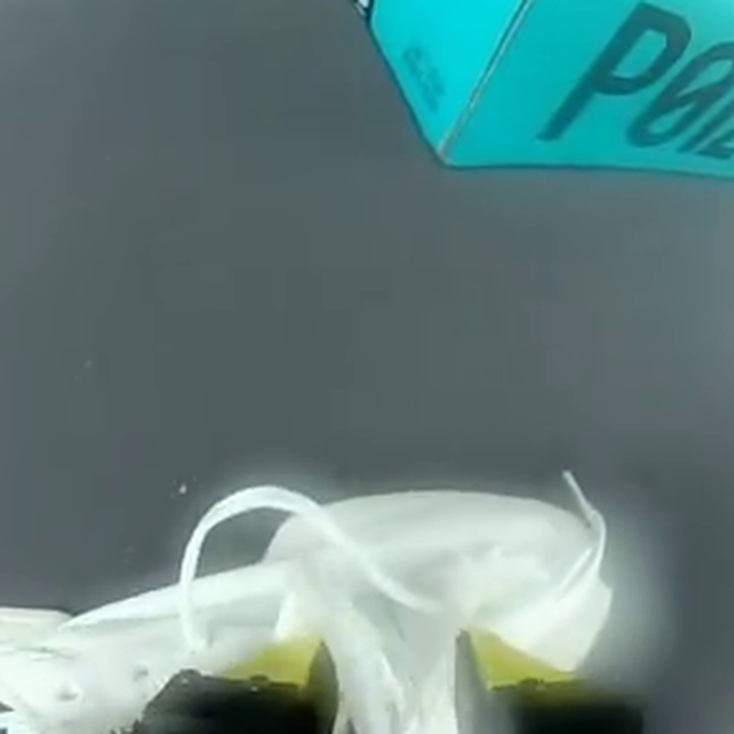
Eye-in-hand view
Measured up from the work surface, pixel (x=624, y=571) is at 0.0cm.
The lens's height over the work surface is 21.2cm.
